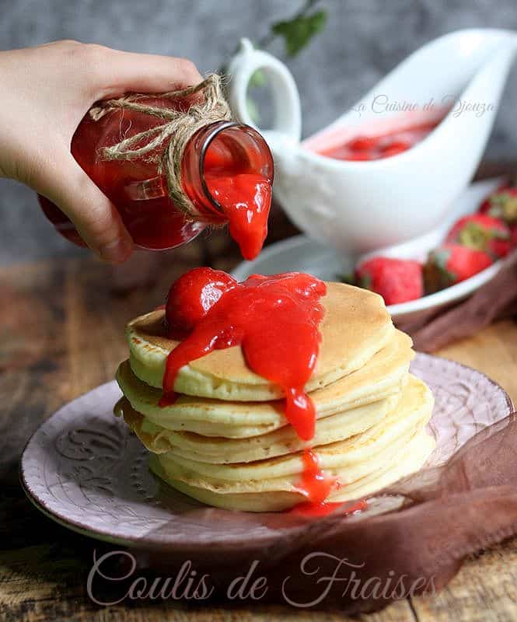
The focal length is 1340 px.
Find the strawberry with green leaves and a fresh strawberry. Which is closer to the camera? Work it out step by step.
Strawberry with green leaves: at (452, 266), depth: about 75.0 cm
Fresh strawberry: at (194, 298), depth: about 54.8 cm
Compare the depths: 54.8 < 75.0
Answer: fresh strawberry
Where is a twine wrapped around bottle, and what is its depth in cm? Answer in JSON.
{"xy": [167, 131], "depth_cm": 53.8}
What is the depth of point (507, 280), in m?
0.747
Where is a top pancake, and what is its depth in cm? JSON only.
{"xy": [231, 369], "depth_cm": 52.2}
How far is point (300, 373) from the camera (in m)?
0.514
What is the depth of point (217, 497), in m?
0.544
